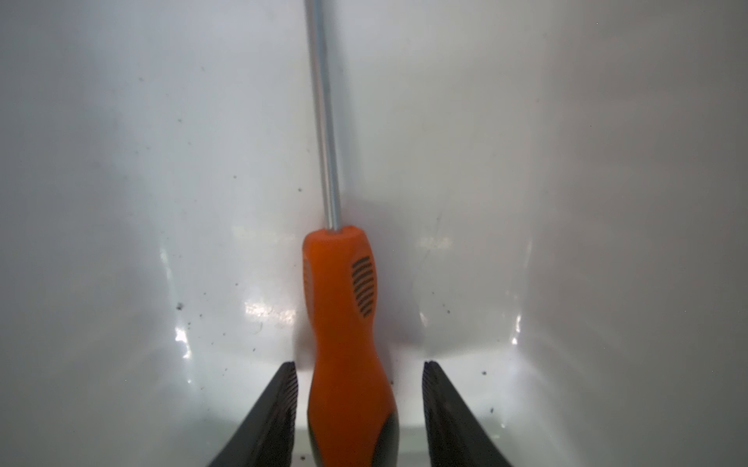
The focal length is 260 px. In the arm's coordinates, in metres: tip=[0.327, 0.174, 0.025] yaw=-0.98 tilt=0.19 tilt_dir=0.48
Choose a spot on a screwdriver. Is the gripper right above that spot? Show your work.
Screwdriver: pixel (344, 323)
Where the gripper would land: (369, 380)
Offset right in the picture ≈ -0.008 m
Offset up in the picture ≈ 0.027 m
Picture right, in the arm's axes = (cos(yaw), sin(yaw)) = (cos(-0.98), sin(-0.98)) = (0.557, -0.830)
Picture up, in the arm's axes = (-sin(yaw), cos(yaw)) = (0.830, 0.557)
Move = offset right * picture right + offset up * picture up = -0.008 * (0.557, -0.830) + 0.027 * (0.830, 0.557) = (0.018, 0.022) m
Goal = tip + move = (0.327, 0.174) + (0.018, 0.022) = (0.345, 0.196) m
Length of the move = sqrt(0.018^2 + 0.022^2) = 0.028 m
Lined up (within 0.02 m)? 0.028 >= 0.02, so no
